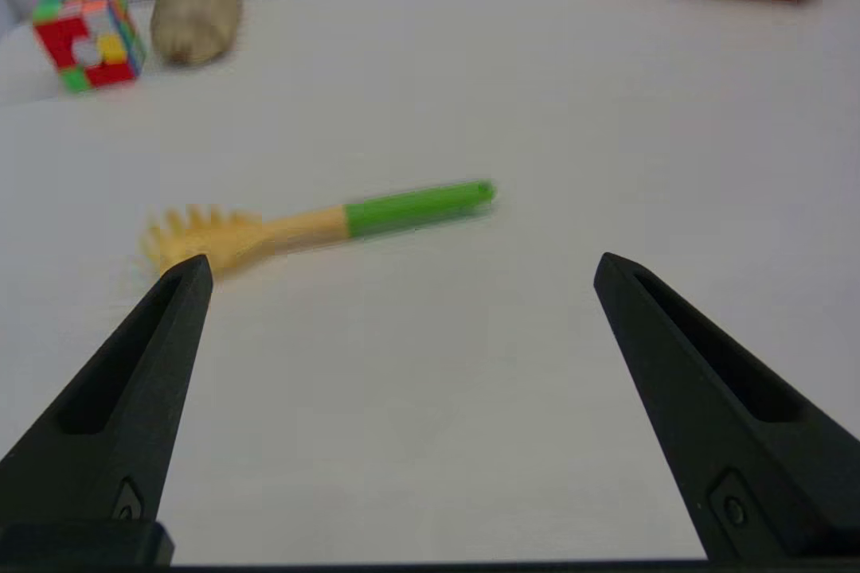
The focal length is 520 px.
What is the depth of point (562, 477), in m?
0.175
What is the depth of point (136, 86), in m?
0.403
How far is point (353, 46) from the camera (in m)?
0.409
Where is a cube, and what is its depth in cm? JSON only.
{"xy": [86, 33], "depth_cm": 37.8}
